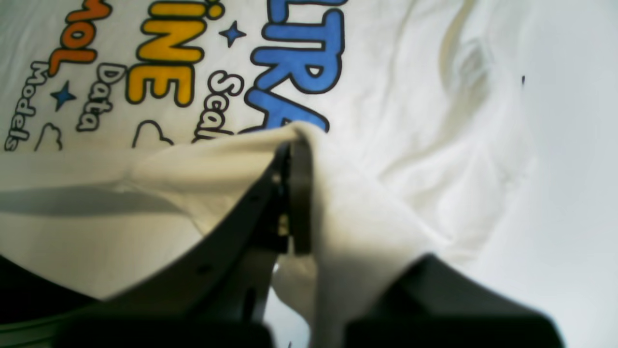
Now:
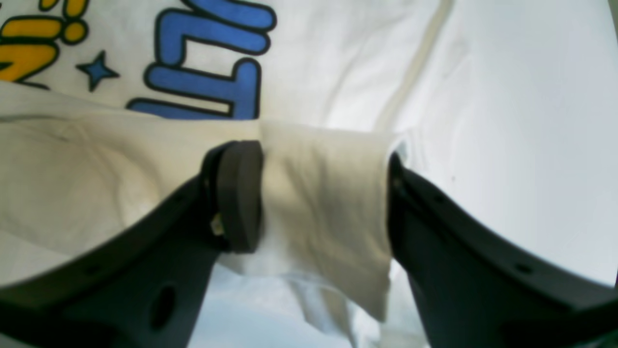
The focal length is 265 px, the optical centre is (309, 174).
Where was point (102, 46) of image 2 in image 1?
[234, 17]
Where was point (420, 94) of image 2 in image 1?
[481, 13]
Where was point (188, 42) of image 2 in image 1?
[290, 5]
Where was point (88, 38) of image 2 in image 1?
[225, 14]
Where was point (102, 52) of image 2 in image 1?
[235, 21]
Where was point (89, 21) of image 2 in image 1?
[224, 3]
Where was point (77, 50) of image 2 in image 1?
[218, 23]
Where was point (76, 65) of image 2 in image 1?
[219, 32]
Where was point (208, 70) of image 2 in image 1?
[305, 22]
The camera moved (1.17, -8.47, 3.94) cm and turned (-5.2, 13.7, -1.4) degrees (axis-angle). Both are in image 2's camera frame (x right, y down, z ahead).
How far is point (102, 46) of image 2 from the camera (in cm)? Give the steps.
Same point in image 1: (234, 17)
Lens distortion: small
Corrected for the turn = (234, 17) rotated by (5.2, -13.7, 1.4) degrees = (156, -40)
Disparity in y = -40 − 46 = -86 px
Pixels from centre = -40 − 174 = -214 px
Depth = (focal length × move down − pixels from centre × move ahead) ÷ disparity = (265 × (-8.47) − (-214) × 3.94) ÷ (-86) = (-2244.55 − (-843.16)) ÷ (-86) = -1401.39 ÷ (-86) = 16.3 cm
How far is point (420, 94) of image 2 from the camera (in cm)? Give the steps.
Same point in image 1: (481, 13)
Lens distortion: small
Corrected for the turn = (481, 13) rotated by (5.2, -13.7, 1.4) degrees = (412, 3)
Disparity in y = 3 − 94 = -91 px
Pixels from centre = 3 − 174 = -171 px
Depth = (focal length × move down − pixels from centre × move ahead) ÷ disparity = (265 × (-8.47) − (-171) × 3.94) ÷ (-91) = (-2244.55 − (-673.74)) ÷ (-91) = -1570.81 ÷ (-91) = 17.3 cm
